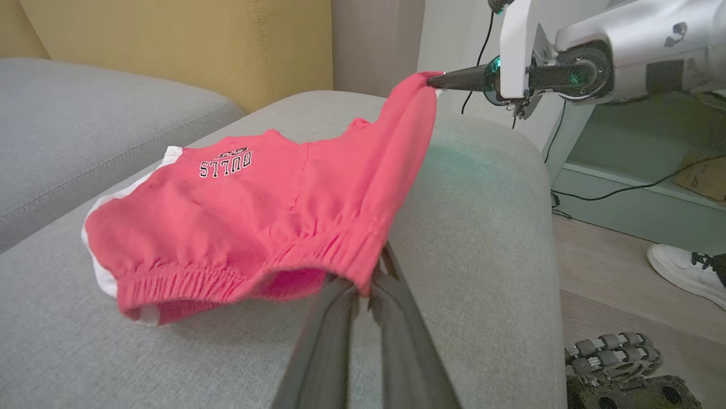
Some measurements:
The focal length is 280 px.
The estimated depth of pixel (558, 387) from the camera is 7.6 in.
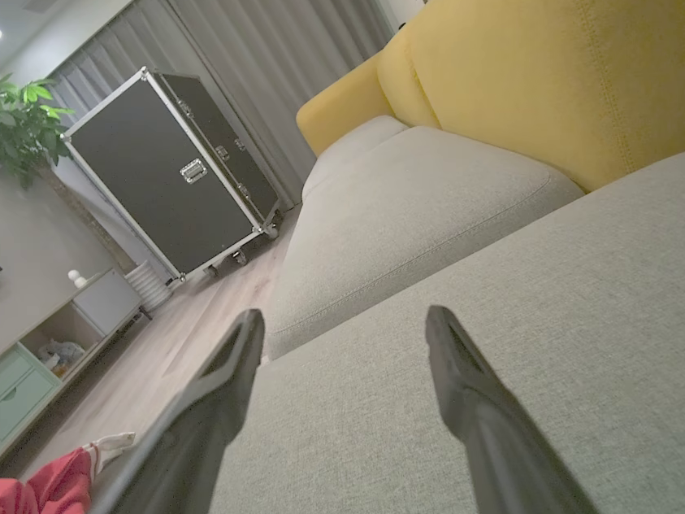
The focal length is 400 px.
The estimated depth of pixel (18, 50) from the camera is 124.4 in.
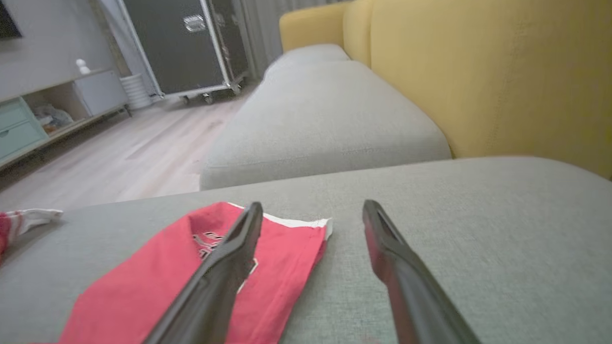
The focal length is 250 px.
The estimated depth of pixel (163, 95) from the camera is 95.3 in.
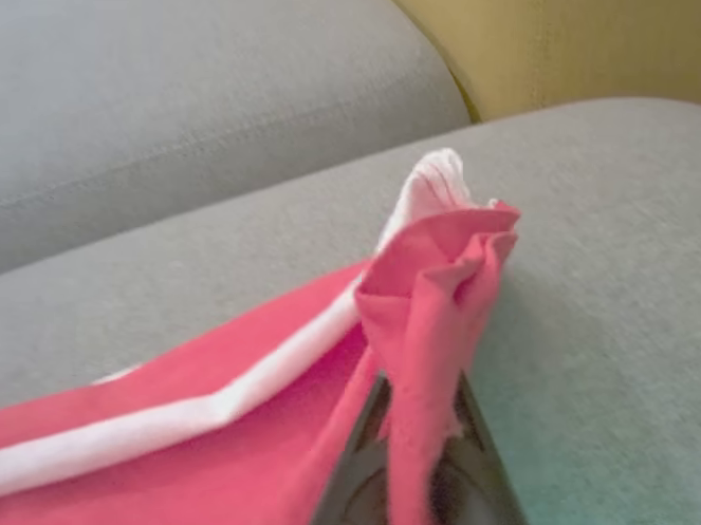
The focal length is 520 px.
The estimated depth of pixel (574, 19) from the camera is 14.7 in.
